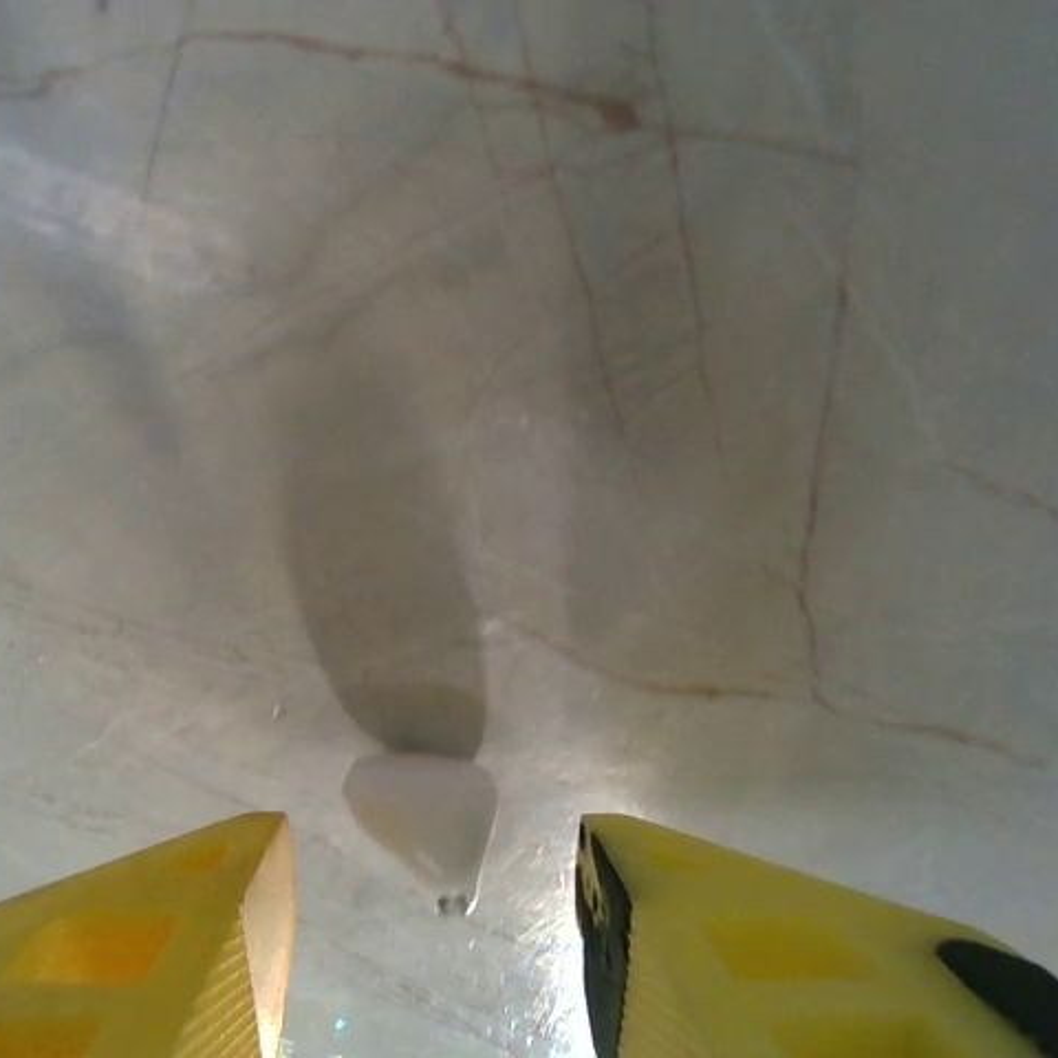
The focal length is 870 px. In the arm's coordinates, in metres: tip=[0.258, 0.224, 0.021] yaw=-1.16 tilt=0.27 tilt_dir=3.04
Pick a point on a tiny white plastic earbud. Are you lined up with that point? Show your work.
Tiny white plastic earbud: at (419, 812)
Spot straight below the gripper: (440, 810)
Gap right in the picture ≈ -0.003 m
Gap up in the picture ≈ -0.001 m
Picture right, in the arm's axes = (cos(yaw), sin(yaw)) = (cos(-1.16), sin(-1.16)) = (0.399, -0.917)
Picture up, in the arm's axes = (-sin(yaw), cos(yaw)) = (0.917, 0.399)
Move = gap right × picture right + gap up × picture up = -0.003 × (0.399, -0.917) + (-0.001) × (0.917, 0.399) = (-0.002, 0.002) m
Target = tip + move = (0.258, 0.224) + (-0.002, 0.002) = (0.256, 0.226) m
Distance to move = √((-0.002)² + 0.002²) = 0.003 m
Lined up (within 0.02 m)? 0.003 < 0.02, so yes
